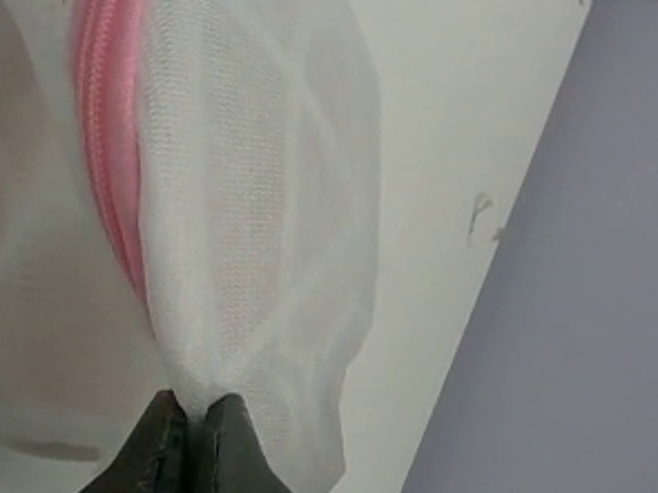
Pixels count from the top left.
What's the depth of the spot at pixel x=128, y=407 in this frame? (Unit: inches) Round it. ~7 in
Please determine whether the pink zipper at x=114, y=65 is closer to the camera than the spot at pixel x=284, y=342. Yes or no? Yes
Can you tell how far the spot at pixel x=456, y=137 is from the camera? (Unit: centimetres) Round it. ~60 cm
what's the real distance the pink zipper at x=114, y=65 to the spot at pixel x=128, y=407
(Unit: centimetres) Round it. ~8 cm
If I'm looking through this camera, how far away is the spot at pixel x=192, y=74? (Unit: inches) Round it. ~6 in
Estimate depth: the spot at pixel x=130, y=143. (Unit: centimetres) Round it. ~14 cm
